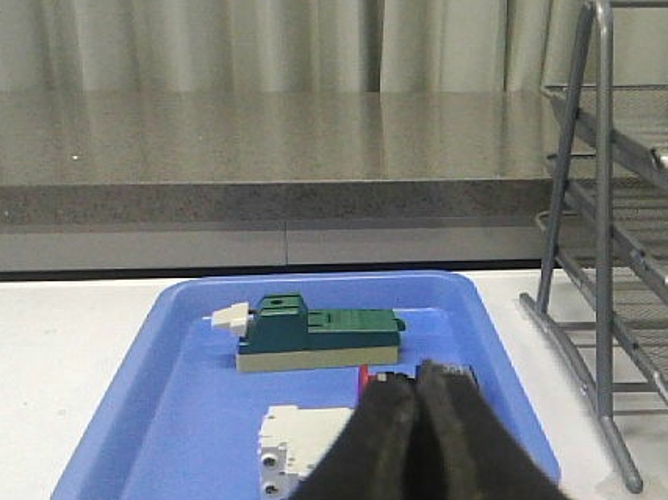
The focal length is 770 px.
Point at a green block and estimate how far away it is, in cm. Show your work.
Pixel: (318, 336)
Edges: (242, 334), (404, 326)
Size in the image = sqrt((404 - 242)**2 + (334 - 326)**2) = 162 px
True size ~ 12.3 cm
Distance from the camera = focal length * true size / size in the image = 770 * 12.3 / 162 = 58.5 cm
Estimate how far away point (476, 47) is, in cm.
131.6
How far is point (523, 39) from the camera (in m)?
1.337
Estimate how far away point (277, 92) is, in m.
1.325
